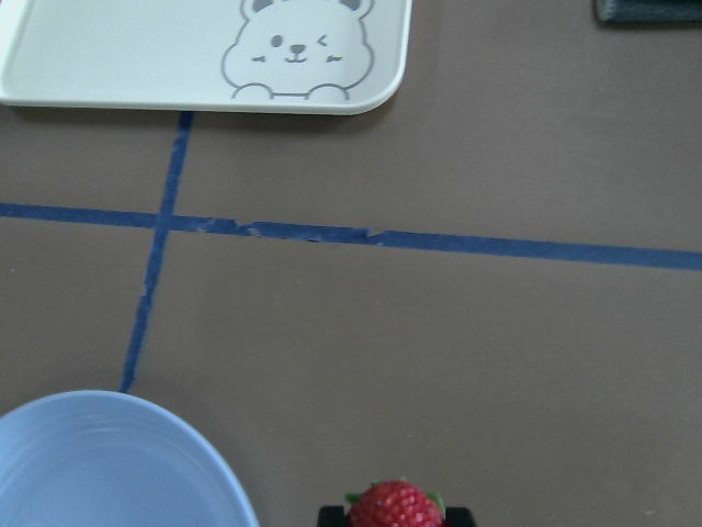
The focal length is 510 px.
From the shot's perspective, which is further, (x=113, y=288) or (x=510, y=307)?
(x=113, y=288)

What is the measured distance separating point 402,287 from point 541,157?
0.357ft

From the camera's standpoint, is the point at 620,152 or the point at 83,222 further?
the point at 83,222

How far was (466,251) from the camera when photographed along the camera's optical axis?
0.282 m

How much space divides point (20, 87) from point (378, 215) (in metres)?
0.284

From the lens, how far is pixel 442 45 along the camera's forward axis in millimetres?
319

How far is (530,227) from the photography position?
0.915 feet

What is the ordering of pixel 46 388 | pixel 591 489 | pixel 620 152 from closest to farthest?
1. pixel 591 489
2. pixel 620 152
3. pixel 46 388

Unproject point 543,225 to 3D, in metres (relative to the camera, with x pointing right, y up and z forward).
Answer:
(0.105, 0.020, 0.278)

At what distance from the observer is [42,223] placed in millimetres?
335

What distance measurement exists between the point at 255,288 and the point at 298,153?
89 mm

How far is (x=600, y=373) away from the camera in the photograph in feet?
0.833

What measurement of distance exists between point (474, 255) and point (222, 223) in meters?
0.152

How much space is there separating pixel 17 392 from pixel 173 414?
0.120 meters

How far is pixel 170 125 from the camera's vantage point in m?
0.338

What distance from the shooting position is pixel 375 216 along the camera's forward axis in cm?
29.7

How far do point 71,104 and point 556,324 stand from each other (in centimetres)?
34.2

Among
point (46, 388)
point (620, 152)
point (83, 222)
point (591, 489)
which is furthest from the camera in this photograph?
point (83, 222)

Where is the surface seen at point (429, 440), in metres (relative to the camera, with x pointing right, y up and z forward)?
(0.039, -0.092, 0.260)

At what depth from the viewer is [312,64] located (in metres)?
0.328

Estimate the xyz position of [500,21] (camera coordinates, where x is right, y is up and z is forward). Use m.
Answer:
(0.093, 0.150, 0.317)

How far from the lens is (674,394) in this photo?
0.246 metres

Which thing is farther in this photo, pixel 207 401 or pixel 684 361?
pixel 207 401
